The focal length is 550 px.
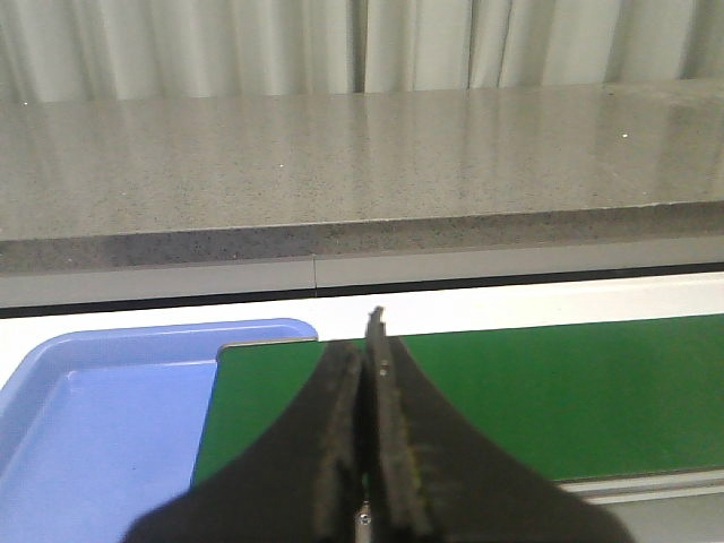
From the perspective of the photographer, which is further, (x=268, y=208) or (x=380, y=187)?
(x=380, y=187)

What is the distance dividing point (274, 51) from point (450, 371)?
90.4cm

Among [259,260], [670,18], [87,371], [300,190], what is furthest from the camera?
[670,18]

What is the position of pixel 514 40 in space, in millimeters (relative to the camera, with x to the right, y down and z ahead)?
(325, -444, 1202)

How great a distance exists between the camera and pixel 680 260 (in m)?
0.661

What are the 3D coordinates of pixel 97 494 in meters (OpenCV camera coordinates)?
(-0.190, 0.178, 0.402)

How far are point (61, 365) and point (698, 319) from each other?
0.557m

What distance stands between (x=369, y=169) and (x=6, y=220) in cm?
42.9

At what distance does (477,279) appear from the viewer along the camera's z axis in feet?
2.136

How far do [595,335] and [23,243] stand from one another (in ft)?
1.805

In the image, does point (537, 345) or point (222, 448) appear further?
point (537, 345)

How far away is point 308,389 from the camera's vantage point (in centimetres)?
9.5

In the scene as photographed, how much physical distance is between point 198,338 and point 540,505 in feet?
1.640

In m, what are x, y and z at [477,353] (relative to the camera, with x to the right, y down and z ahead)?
(0.089, 0.083, 0.429)

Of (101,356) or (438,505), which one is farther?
(101,356)

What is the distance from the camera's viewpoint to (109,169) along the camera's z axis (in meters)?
0.752

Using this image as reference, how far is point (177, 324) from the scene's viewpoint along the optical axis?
535 millimetres

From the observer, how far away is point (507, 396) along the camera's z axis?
38.8 centimetres

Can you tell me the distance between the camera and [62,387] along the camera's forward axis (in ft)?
1.656

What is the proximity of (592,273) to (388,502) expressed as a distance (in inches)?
25.43

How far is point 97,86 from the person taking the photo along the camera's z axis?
44.41 inches

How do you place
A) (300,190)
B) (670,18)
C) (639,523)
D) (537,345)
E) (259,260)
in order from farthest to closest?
1. (670,18)
2. (300,190)
3. (259,260)
4. (537,345)
5. (639,523)

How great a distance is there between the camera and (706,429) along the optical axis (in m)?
0.356
